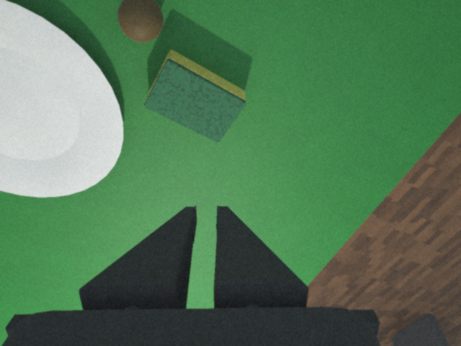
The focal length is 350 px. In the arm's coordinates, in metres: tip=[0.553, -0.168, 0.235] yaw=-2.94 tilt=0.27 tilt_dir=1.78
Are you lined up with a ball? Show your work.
Ball: at (140, 19)
Spot straight below the gripper: (215, 39)
Offset right in the image ≈ -0.066 m
Offset up in the image ≈ 0.032 m
Image right, in the arm's axes = (cos(yaw), sin(yaw)) = (cos(-2.94), sin(-2.94)) = (-0.980, -0.200)
Image up, in the arm's axes = (-sin(yaw), cos(yaw)) = (0.200, -0.980)
Move = offset right × image right + offset up × image up = -0.066 × (-0.980, -0.200) + 0.032 × (0.200, -0.980) = (0.071, -0.018) m
Target = tip + move = (0.553, -0.168) + (0.071, -0.018) = (0.624, -0.186) m
Distance to move = √(0.071² + (-0.018)²) = 0.073 m
Lined up (within 0.02 m)? 0.073 ≥ 0.02, so no
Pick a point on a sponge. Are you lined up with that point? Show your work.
Sponge: at (194, 97)
Spot straight below the gripper: (215, 39)
Offset right in the image ≈ -0.023 m
Offset up in the image ≈ -0.051 m
Image right, in the arm's axes = (cos(yaw), sin(yaw)) = (cos(-2.94), sin(-2.94)) = (-0.980, -0.200)
Image up, in the arm's axes = (-sin(yaw), cos(yaw)) = (0.200, -0.980)
Move = offset right × image right + offset up × image up = -0.023 × (-0.980, -0.200) + (-0.051) × (0.200, -0.980) = (0.012, 0.055) m
Target = tip + move = (0.553, -0.168) + (0.012, 0.055) = (0.565, -0.113) m
Distance to move = √(0.012² + 0.055²) = 0.056 m
Lined up (within 0.02 m)? 0.056 ≥ 0.02, so no
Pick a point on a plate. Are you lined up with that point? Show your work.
Plate: at (52, 110)
Spot straight below the gripper: (215, 39)
Offset right in the image ≈ -0.196 m
Offset up in the image ≈ -0.080 m
Image right, in the arm's axes = (cos(yaw), sin(yaw)) = (cos(-2.94), sin(-2.94)) = (-0.980, -0.200)
Image up, in the arm's axes = (-sin(yaw), cos(yaw)) = (0.200, -0.980)
Move = offset right × image right + offset up × image up = -0.196 × (-0.980, -0.200) + (-0.080) × (0.200, -0.980) = (0.176, 0.118) m
Target = tip + move = (0.553, -0.168) + (0.176, 0.118) = (0.729, -0.050) m
Distance to move = √(0.176² + 0.118²) = 0.212 m
Lined up (within 0.02 m)? 0.212 ≥ 0.02, so no
